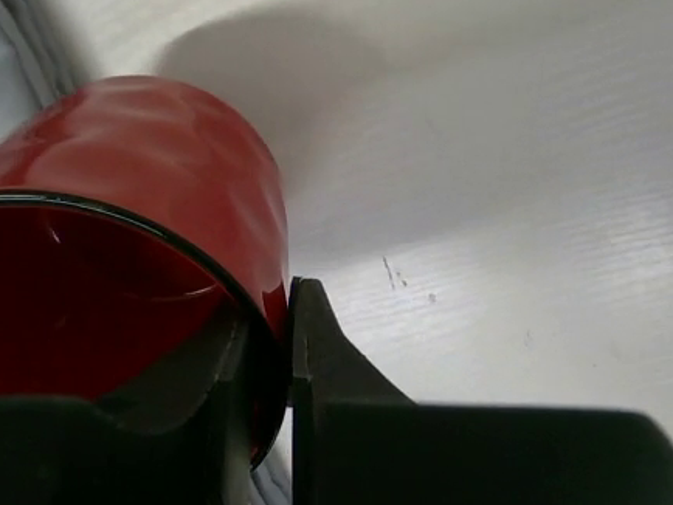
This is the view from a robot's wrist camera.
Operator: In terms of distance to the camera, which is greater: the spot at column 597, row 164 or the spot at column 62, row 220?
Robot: spot at column 597, row 164
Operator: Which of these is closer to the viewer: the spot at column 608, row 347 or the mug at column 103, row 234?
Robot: mug at column 103, row 234
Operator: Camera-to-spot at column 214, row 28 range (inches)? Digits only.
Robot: 7.7
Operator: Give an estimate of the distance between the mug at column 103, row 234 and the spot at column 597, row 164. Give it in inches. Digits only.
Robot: 6.1
